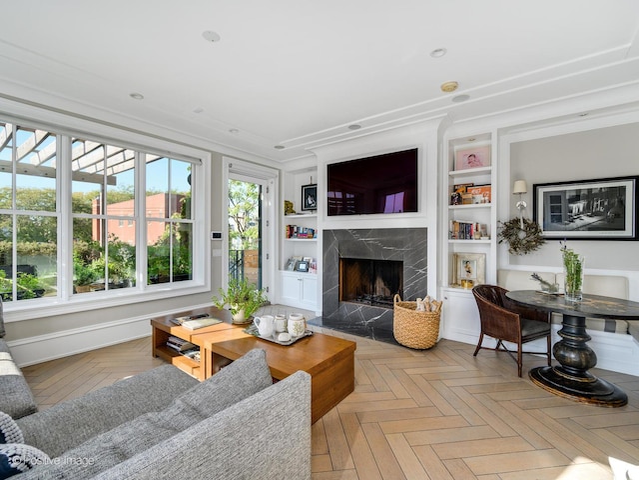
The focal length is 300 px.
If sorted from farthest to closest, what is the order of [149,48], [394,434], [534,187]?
[534,187], [149,48], [394,434]

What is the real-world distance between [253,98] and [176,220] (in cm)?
190

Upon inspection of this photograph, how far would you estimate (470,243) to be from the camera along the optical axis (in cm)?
358

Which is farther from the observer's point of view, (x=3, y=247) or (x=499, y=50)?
(x=3, y=247)

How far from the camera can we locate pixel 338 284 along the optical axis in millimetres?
4223

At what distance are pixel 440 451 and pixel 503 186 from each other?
2.96m

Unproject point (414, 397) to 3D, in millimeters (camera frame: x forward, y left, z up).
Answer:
(2266, -720, -1188)

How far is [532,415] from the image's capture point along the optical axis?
2.04 m

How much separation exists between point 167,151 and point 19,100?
1.30 m

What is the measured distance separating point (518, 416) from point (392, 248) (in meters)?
2.08

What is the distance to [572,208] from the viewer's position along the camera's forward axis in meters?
3.15

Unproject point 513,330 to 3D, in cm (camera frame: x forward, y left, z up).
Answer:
(262, -170, -79)

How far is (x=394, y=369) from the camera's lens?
274cm

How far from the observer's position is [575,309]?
85.4 inches

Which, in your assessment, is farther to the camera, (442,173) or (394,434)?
(442,173)

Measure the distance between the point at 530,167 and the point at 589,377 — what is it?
2169 millimetres

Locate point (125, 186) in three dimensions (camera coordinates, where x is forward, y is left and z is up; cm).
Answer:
(346, 224, 62)

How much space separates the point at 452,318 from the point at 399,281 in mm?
772

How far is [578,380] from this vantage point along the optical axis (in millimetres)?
2381

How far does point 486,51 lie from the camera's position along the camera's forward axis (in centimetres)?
221

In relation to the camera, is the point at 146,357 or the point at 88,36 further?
the point at 146,357

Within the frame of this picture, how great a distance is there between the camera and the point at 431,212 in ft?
11.4

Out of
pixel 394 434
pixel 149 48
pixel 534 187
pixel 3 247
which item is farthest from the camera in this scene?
pixel 534 187
